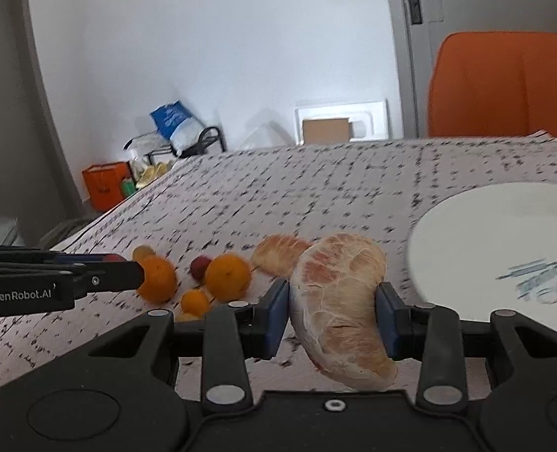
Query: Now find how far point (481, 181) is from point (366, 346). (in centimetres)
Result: 34
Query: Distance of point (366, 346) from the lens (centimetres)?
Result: 11
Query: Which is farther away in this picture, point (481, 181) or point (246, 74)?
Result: point (246, 74)
